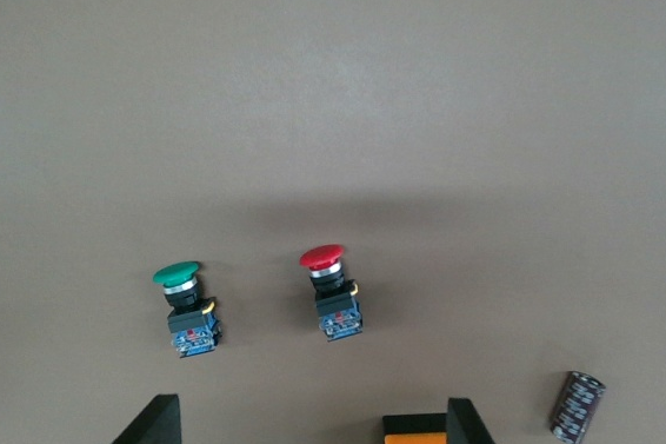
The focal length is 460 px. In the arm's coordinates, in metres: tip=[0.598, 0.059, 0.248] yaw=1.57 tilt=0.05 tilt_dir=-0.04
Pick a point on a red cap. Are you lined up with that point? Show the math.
Red cap: pixel (322, 256)
Where the gripper would land: (332, 270)
Error right in the image ≈ -0.008 m
Error up in the image ≈ 0.011 m
Image right, in the arm's axes = (cos(yaw), sin(yaw)) = (cos(1.57), sin(1.57)) = (0.001, 1.000)
Image up, in the arm's axes = (-sin(yaw), cos(yaw)) = (-1.000, 0.001)
Move = error right · image right + error up · image up = -0.008 · (0.001, 1.000) + 0.011 · (-1.000, 0.001) = (-0.011, -0.008) m
New position = tip + move = (0.598, 0.059) + (-0.011, -0.008) = (0.587, 0.051) m
Distance to move = √((-0.011)² + (-0.008)²) = 0.014 m
Lined up (within 0.02 m)? 0.014 < 0.02, so yes
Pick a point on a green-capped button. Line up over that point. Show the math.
Green-capped button: pixel (178, 273)
Where the gripper would land: (332, 270)
Error right in the image ≈ -0.129 m
Error up in the image ≈ -0.001 m
Image right, in the arm's axes = (cos(yaw), sin(yaw)) = (cos(1.57), sin(1.57)) = (0.001, 1.000)
Image up, in the arm's axes = (-sin(yaw), cos(yaw)) = (-1.000, 0.001)
Move = error right · image right + error up · image up = -0.129 · (0.001, 1.000) + (-0.001) · (-1.000, 0.001) = (0.001, -0.129) m
New position = tip + move = (0.598, 0.059) + (0.001, -0.129) = (0.599, -0.070) m
Distance to move = √(0.001² + (-0.129)²) = 0.129 m
Already lined up (within 0.02 m)? 0.129 ≥ 0.02, so no
